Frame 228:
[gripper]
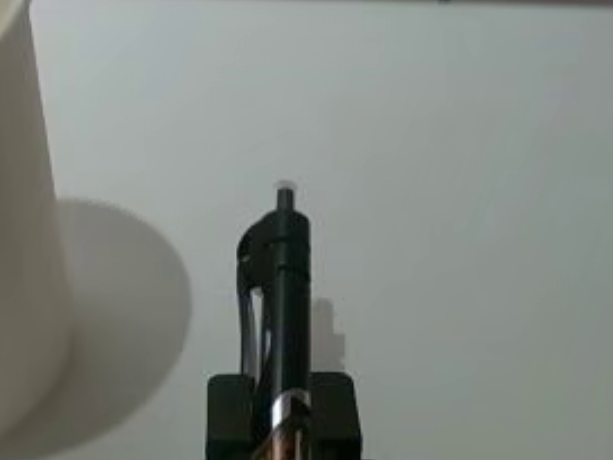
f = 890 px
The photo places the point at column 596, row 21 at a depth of 0.347 m.
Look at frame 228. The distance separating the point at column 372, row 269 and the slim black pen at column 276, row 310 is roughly 0.092 m.
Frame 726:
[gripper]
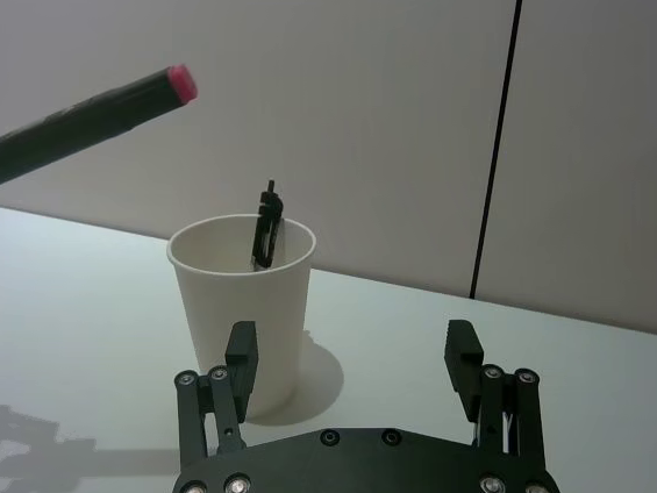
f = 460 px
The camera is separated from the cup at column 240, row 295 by 0.241 m.
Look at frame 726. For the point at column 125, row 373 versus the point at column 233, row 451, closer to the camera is the point at column 233, row 451.
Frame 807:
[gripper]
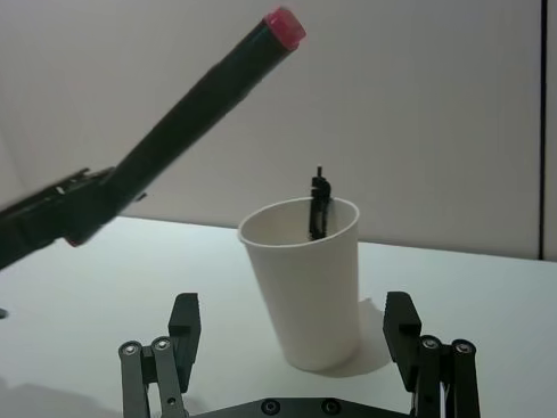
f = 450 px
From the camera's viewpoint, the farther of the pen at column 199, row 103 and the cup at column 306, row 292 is the cup.
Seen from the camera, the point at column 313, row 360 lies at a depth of 0.328 m.
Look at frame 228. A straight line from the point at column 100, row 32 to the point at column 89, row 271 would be 0.130 m long.
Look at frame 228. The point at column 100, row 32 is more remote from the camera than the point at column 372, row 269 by 0.088 m.
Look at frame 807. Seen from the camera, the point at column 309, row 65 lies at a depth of 0.476 m.
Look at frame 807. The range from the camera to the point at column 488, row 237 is 0.450 m.
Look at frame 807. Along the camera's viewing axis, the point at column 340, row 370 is 0.334 m out.
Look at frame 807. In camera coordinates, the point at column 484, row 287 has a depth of 0.400 m.
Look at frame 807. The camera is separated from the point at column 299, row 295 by 0.301 m.
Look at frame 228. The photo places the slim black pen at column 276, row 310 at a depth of 0.174 m.
